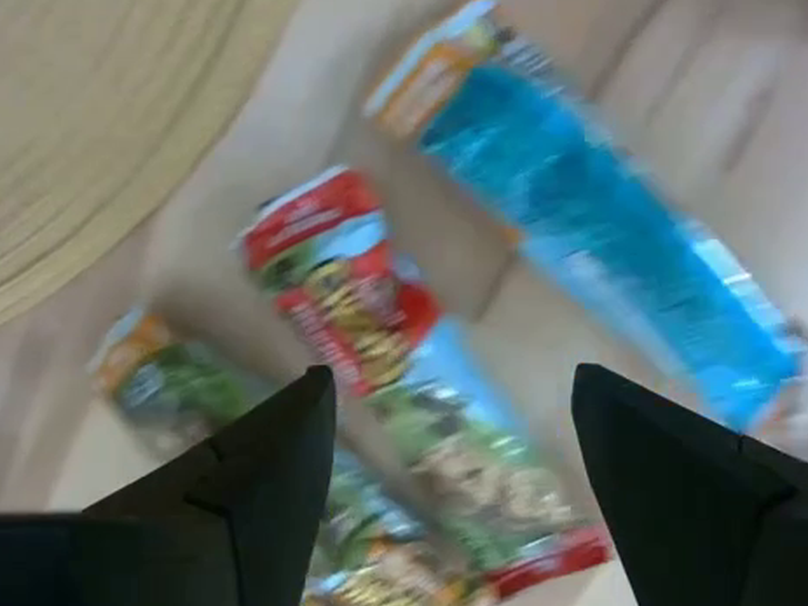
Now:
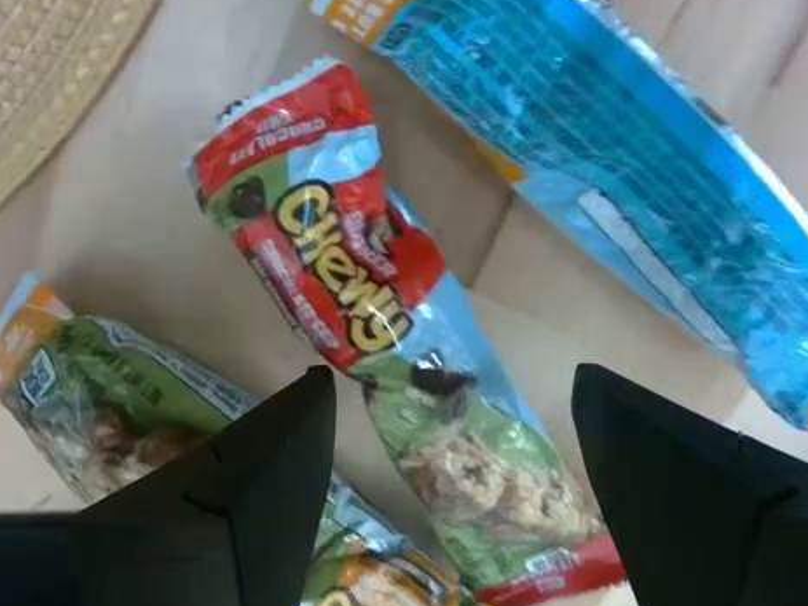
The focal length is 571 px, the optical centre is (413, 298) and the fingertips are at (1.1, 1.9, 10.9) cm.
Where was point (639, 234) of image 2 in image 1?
[614, 289]
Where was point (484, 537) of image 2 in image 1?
[483, 528]
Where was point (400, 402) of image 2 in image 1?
[409, 422]
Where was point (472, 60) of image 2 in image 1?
[486, 157]
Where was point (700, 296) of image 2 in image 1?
[663, 338]
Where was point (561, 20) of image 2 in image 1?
[552, 131]
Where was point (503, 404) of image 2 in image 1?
[494, 419]
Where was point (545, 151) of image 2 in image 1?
[541, 223]
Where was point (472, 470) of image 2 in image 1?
[469, 474]
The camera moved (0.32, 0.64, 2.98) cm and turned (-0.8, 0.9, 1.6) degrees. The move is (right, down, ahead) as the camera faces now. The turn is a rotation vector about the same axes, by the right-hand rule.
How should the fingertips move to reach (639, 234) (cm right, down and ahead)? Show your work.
Match in image 1: (614, 289)
Lens distortion: small
Without the rotation = (614, 289) rotated by (0.8, -0.9, -1.6) degrees = (604, 276)
Disparity in y = 276 - 234 = 42 px
Pixels from centre = 276 - 298 = -22 px
Depth = (focal length * move down - pixels from centre * move ahead) / disparity = (571 * 0.64 - (-22) * 2.98) / 42 = (365.44 - (-65.56)) / 42 = 431 / 42 = 10.3 cm
Right of the camera = (x - centre x) * depth / focal length = (639 - 413) * 10.3 / 571 = 4.1 cm
Down from the camera = (y - centre y) * depth / focal length = (234 - 298) * 10.3 / 571 = -1.2 cm
From the fingertips = (right, down, depth) - fingertips = (4.1, -1.2, 10.3) - (1.1, 1.9, 10.9) = (3.0, -3.1, -0.6) cm
If I closed now, would that point be between the fingertips? no
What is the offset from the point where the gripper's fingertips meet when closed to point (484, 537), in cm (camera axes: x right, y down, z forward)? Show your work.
Match in image 1: (483, 528)
Lens distortion: small
Without the rotation = (483, 528) rotated by (0.8, -0.9, -1.6) degrees = (480, 516)
Disparity in y = 516 - 537 = -21 px
Pixels from centre = 516 - 298 = 218 px
Depth = (focal length * move down - pixels from centre * move ahead) / disparity = (571 * 0.64 - 218 * 2.98) / (-21) = (365.44 - 649.64) / (-21) = -284.2 / (-21) = 13.5 cm
Right of the camera = (x - centre x) * depth / focal length = (484 - 413) * 13.5 / 571 = 1.7 cm
Down from the camera = (y - centre y) * depth / focal length = (537 - 298) * 13.5 / 571 = 5.7 cm
From the fingertips = (right, down, depth) - fingertips = (1.7, 5.7, 13.5) - (1.1, 1.9, 10.9) = (0.6, 3.8, 2.6) cm
If I closed now, would that point be between the fingertips? no
